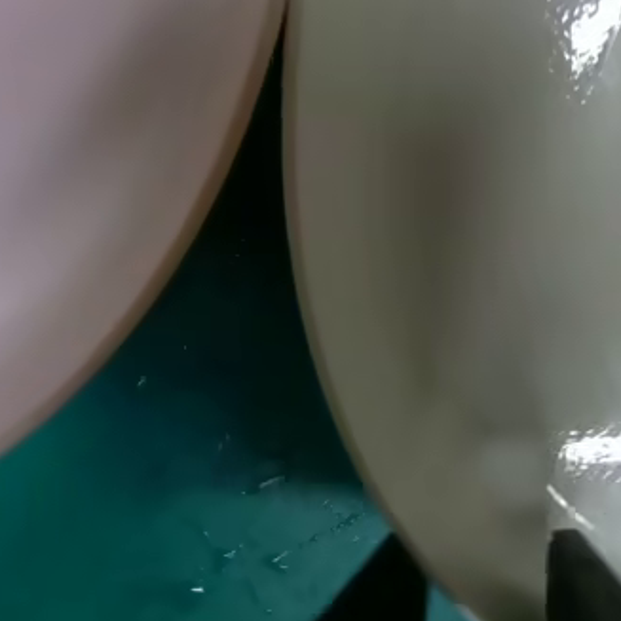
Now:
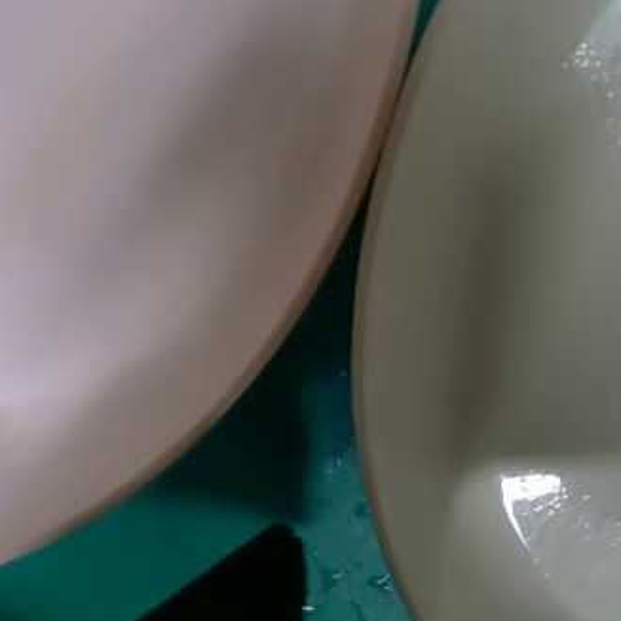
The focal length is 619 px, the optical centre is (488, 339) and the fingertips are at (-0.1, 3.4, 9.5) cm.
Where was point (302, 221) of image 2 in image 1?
[179, 170]
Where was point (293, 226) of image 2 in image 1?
[169, 176]
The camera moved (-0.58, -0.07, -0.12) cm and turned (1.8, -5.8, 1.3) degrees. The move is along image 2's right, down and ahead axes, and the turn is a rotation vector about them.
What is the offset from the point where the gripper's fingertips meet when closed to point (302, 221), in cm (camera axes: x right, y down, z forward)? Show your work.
Same point in image 1: (179, 170)
Lens distortion: small
Without the rotation = (179, 170) rotated by (-1.8, 5.8, -1.3) degrees = (252, 204)
Disparity in x = 252 - 302 = -50 px
Pixels from centre = 252 - 488 = -236 px
Depth = (focal length * move right - pixels from centre * move ahead) / disparity = (619 * (-0.58) - (-236) * (-0.12)) / (-50) = (-359.02 - 28.32) / (-50) = -387.34 / (-50) = 7.7 cm
Right of the camera = (x - centre x) * depth / focal length = (302 - 488) * 7.7 / 619 = -2.3 cm
Down from the camera = (y - centre y) * depth / focal length = (221 - 339) * 7.7 / 619 = -1.5 cm
From the fingertips = (right, down, depth) - fingertips = (-2.3, -1.5, 7.7) - (-0.1, 3.4, 9.5) = (-2.2, -4.9, -1.8) cm
Between the fingers? no
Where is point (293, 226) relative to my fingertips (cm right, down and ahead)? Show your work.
Same point in image 1: (169, 176)
Lens distortion: small
Without the rotation = (169, 176) rotated by (-1.8, 5.8, -1.3) degrees = (243, 210)
Disparity in x = 243 - 293 = -50 px
Pixels from centre = 243 - 488 = -245 px
Depth = (focal length * move right - pixels from centre * move ahead) / disparity = (619 * (-0.58) - (-245) * (-0.12)) / (-50) = (-359.02 - 29.4) / (-50) = -388.42 / (-50) = 7.8 cm
Right of the camera = (x - centre x) * depth / focal length = (293 - 488) * 7.8 / 619 = -2.5 cm
Down from the camera = (y - centre y) * depth / focal length = (226 - 339) * 7.8 / 619 = -1.4 cm
From the fingertips = (right, down, depth) - fingertips = (-2.5, -1.4, 7.8) - (-0.1, 3.4, 9.5) = (-2.4, -4.8, -1.7) cm
Between the fingers? no
